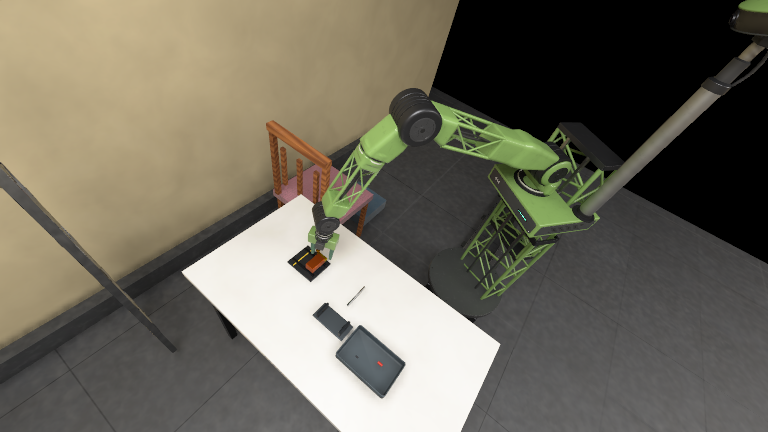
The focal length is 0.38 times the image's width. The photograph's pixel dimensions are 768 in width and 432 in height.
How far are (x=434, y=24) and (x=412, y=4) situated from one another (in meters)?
0.547

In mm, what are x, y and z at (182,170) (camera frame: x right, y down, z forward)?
(-1094, -247, 1669)

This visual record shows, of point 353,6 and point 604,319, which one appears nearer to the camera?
point 353,6

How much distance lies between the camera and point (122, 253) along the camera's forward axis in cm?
166.3

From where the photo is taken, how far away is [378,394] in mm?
1034

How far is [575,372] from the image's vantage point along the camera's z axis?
2.000m

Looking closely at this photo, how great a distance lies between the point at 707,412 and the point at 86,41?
3.781m

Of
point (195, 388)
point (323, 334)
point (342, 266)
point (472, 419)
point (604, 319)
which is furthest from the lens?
point (604, 319)

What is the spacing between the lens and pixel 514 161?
1085 mm

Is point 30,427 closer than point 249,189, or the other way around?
point 30,427

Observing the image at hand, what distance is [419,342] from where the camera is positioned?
119.9 centimetres

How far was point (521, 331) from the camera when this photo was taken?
2116 millimetres

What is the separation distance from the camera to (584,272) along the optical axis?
2.581 m

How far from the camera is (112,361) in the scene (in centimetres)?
156.4

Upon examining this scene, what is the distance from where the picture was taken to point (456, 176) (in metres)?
3.085

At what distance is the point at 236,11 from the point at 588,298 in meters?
2.958

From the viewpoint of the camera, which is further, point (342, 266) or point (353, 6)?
point (353, 6)

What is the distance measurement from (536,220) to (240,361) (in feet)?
5.399

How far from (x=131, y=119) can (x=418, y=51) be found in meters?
2.504

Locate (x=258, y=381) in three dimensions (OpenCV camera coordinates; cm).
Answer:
(-66.5, 87.7, 163.0)

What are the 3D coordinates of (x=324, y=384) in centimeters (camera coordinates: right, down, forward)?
(-20.2, 57.2, 104.4)

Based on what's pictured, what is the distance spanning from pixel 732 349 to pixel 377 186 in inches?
120.13

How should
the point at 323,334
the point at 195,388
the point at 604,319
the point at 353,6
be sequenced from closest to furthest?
1. the point at 323,334
2. the point at 195,388
3. the point at 353,6
4. the point at 604,319
